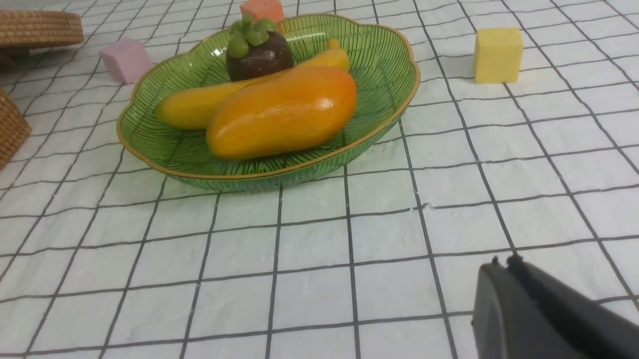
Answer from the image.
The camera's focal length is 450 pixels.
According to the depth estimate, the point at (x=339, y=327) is 24.7 cm from the camera.
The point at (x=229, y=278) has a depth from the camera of 28.2 cm.
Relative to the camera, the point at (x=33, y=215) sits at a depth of 35.6 cm.
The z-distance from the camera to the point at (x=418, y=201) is 30.6 cm.
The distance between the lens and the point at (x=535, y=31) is 45.3 cm.
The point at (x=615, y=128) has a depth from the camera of 33.1 cm.
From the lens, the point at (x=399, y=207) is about 30.4 cm away.
